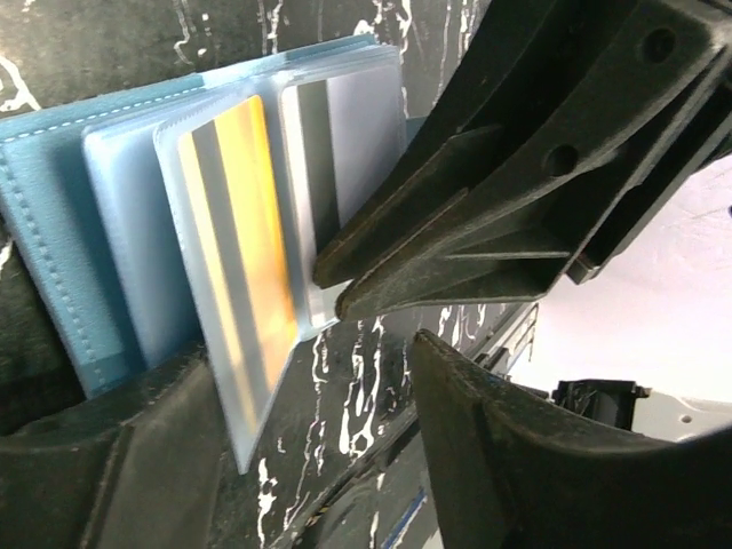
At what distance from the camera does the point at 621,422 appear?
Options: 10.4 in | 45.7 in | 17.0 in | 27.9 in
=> 17.0 in
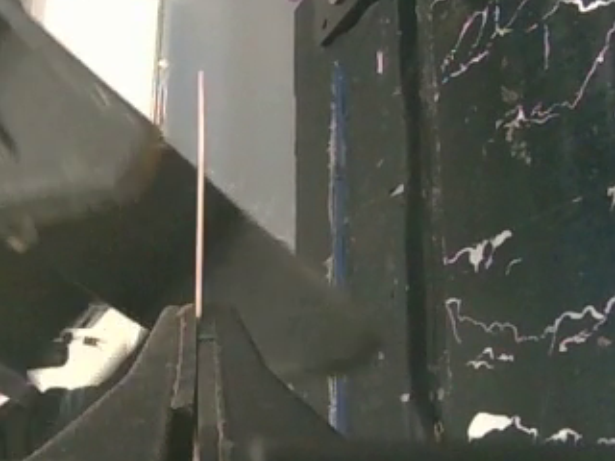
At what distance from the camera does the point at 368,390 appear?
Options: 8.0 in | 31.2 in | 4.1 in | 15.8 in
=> 15.8 in
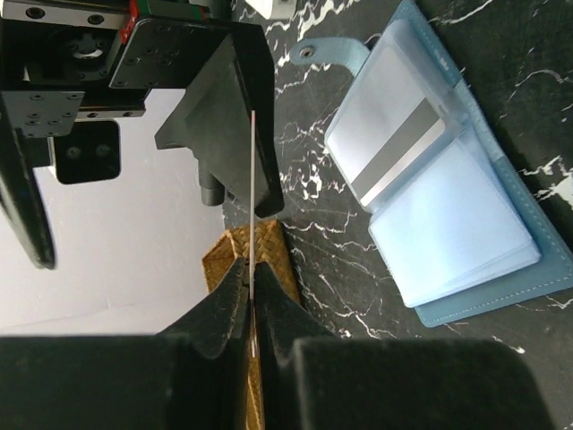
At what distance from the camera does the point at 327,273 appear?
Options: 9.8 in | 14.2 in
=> 14.2 in
